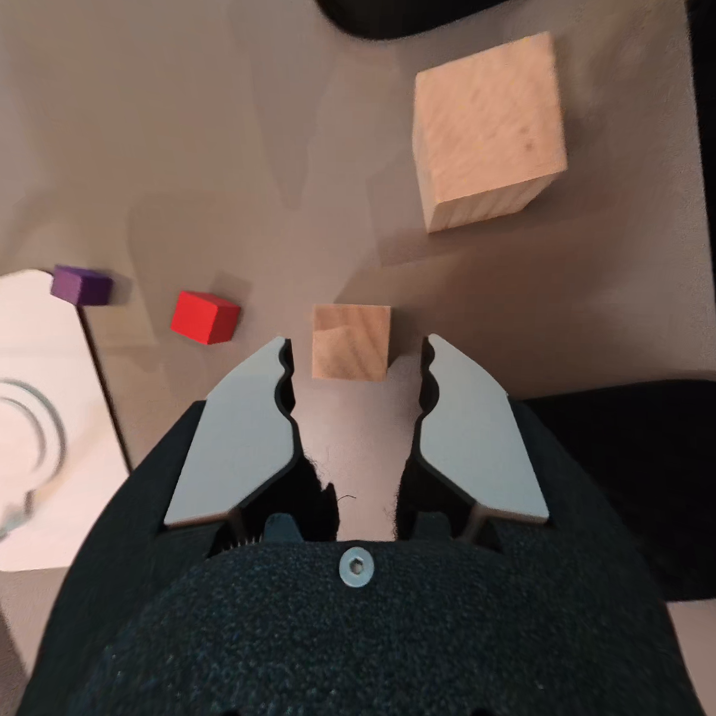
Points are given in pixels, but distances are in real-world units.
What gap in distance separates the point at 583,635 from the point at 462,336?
0.500ft

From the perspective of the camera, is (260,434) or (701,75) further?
(701,75)

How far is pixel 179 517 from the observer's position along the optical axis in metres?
0.061

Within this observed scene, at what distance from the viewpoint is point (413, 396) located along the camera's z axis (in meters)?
0.191

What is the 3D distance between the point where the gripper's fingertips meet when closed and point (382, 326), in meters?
0.015

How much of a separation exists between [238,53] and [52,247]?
0.178 metres

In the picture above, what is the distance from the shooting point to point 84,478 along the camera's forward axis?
9.04 inches

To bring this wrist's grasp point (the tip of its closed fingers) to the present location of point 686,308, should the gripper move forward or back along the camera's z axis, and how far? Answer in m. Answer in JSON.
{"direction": "forward", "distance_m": 0.019}

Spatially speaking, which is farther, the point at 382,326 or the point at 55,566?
the point at 55,566

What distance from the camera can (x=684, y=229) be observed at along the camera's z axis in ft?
0.519

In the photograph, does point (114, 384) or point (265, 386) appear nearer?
point (265, 386)

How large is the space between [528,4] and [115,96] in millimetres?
241

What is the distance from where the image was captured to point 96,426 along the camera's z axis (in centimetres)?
22.1

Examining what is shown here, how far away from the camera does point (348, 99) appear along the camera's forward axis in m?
0.170

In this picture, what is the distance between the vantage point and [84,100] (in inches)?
7.46

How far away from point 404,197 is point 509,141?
6.5cm

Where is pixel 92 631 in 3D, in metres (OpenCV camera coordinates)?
(-0.041, 0.042, 0.046)

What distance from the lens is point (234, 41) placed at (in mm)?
173

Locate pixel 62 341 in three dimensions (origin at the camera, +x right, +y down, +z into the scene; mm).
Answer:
(-211, -12, 214)

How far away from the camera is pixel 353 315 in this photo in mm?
150

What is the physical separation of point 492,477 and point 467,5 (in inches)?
8.73

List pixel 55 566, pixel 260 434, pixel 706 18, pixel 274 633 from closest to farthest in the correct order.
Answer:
pixel 274 633 < pixel 260 434 < pixel 706 18 < pixel 55 566

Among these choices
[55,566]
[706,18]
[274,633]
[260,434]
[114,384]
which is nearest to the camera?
[274,633]

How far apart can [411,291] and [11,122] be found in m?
0.285

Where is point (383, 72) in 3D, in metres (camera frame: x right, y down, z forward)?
(0.014, -0.157, 0.166)

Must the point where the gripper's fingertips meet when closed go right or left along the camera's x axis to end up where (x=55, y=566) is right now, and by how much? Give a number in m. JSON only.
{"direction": "left", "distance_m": 0.248}

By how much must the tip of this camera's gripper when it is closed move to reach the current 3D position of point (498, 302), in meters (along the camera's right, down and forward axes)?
(0.083, -0.024, 0.032)
